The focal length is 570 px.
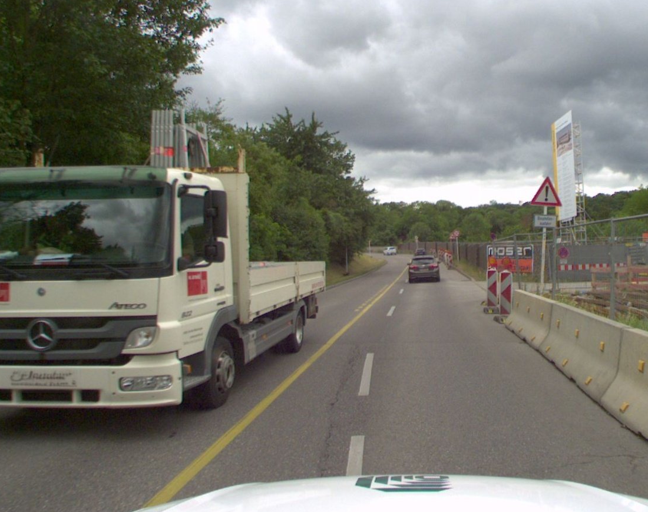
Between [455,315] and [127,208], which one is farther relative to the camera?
[455,315]

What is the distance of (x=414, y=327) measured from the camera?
12.6 m

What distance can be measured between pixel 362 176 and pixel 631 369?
48.8 meters

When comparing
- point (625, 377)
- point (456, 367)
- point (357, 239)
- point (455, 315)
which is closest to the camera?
point (625, 377)

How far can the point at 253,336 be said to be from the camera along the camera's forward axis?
756 cm

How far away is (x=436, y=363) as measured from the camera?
831 cm

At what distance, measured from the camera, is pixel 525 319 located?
10.9 meters

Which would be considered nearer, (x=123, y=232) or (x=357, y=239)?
(x=123, y=232)

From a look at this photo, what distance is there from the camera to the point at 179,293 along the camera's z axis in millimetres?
5716

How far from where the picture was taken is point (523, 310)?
11.2m

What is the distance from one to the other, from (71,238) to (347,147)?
57965mm

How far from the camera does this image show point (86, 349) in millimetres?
5358

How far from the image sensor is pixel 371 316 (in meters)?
15.3

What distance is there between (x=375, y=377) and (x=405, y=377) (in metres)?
0.39

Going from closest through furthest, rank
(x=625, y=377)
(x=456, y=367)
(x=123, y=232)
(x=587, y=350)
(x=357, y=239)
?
1. (x=625, y=377)
2. (x=587, y=350)
3. (x=123, y=232)
4. (x=456, y=367)
5. (x=357, y=239)

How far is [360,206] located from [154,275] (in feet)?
129

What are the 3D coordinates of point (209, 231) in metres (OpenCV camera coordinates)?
(-1.29, -0.28, 6.90)

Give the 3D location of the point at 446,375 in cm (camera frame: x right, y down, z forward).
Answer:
(162, 154, 730)

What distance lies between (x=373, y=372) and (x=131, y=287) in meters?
3.53

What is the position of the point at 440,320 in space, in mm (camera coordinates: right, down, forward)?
(2931, 1557, 13828)

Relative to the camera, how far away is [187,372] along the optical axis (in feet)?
19.0

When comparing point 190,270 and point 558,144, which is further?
point 558,144

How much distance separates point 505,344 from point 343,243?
33.1 metres
